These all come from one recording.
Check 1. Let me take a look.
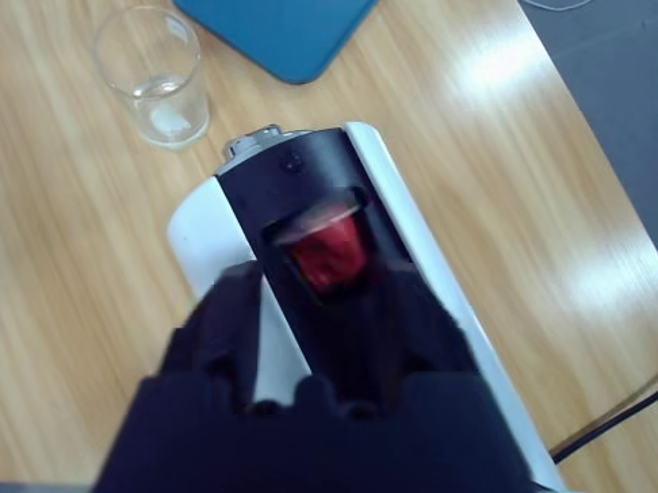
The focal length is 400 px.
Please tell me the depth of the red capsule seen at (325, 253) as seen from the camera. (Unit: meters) 0.124 m.
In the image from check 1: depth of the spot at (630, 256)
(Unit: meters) 0.411 m.
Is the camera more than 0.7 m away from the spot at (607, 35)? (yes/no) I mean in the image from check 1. Yes.
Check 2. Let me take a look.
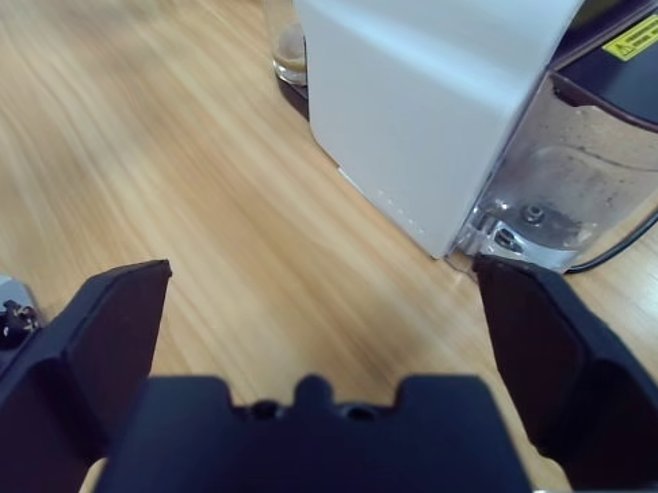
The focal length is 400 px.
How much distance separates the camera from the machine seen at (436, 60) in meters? 0.221 m.
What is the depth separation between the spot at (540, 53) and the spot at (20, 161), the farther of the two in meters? 0.194 m.
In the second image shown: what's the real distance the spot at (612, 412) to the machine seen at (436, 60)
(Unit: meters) 0.195 m.
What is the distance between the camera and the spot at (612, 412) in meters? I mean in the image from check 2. 0.073 m.
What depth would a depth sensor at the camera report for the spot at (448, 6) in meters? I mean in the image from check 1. 0.434 m.
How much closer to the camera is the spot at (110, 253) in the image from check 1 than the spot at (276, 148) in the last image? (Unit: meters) 0.061 m.
